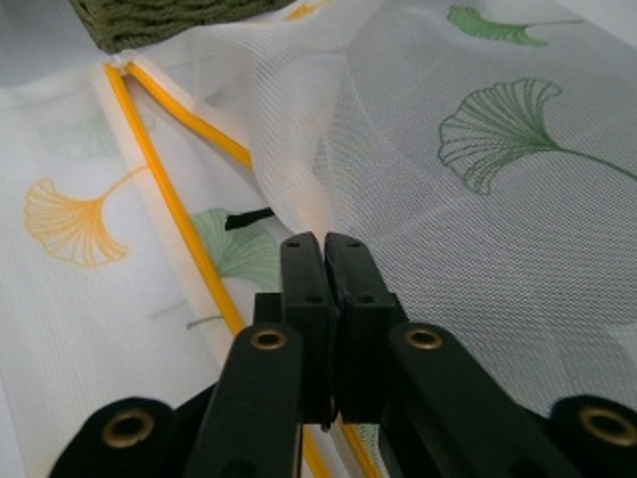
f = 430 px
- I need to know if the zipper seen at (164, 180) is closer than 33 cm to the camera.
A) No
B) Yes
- B)
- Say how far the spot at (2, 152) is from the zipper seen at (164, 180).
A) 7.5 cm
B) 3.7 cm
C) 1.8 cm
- A)
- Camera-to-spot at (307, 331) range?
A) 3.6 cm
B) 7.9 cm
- B)
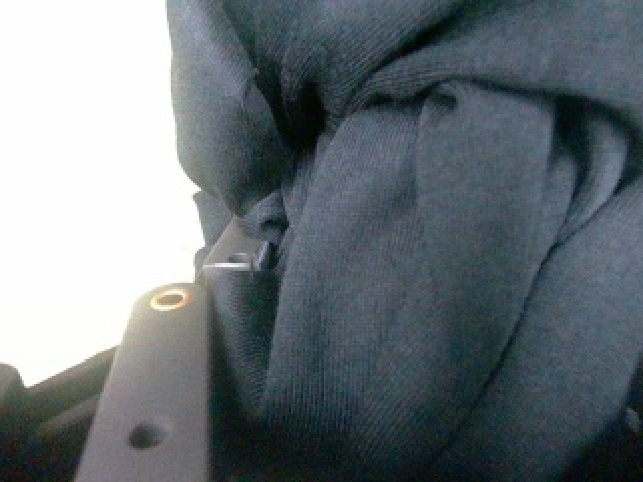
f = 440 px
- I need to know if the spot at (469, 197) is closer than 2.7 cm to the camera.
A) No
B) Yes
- A)
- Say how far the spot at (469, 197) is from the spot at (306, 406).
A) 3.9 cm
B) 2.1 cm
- A)
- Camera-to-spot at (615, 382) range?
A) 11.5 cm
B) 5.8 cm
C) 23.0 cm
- B)
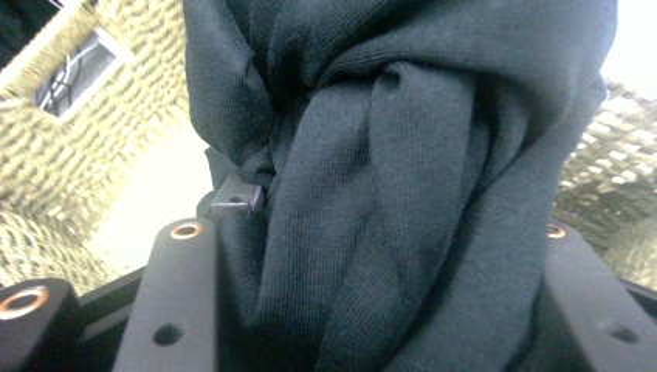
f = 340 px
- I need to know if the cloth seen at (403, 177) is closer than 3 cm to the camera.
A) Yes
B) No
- B)
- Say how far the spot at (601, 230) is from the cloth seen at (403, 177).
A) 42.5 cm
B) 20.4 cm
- B)
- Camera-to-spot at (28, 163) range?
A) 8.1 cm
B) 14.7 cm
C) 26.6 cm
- C)
